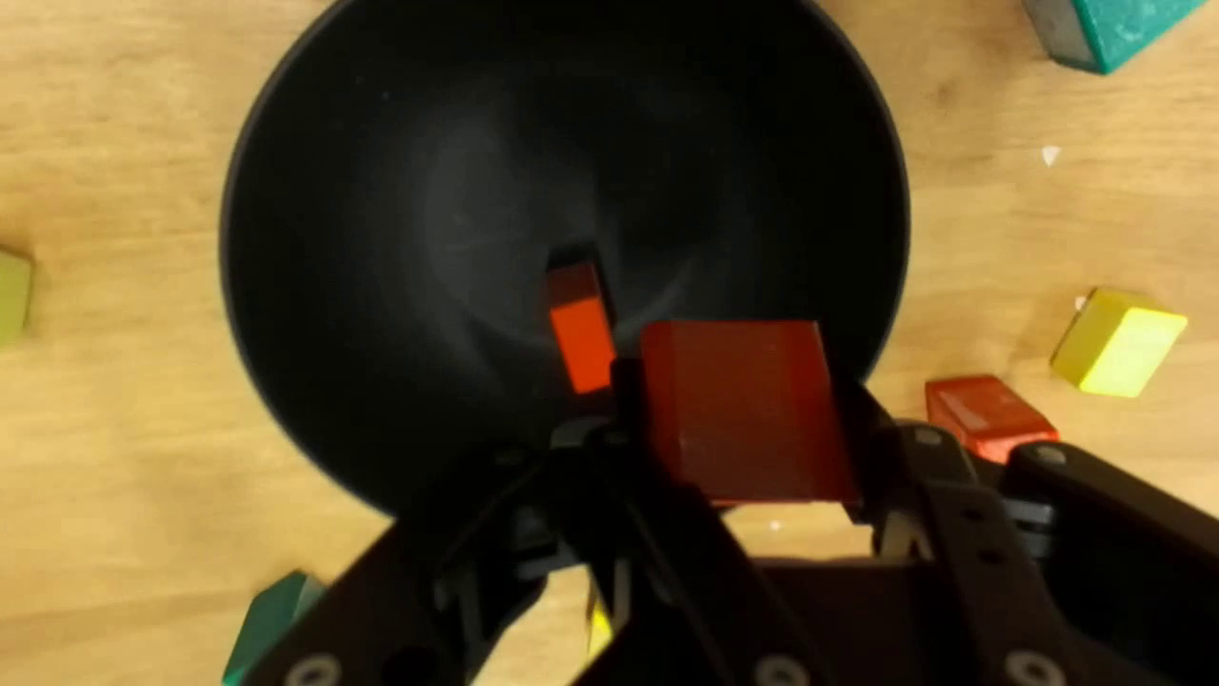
the narrow red block real-world length (centimeters) = 4.2
width of the narrow red block (centimeters) = 1.7
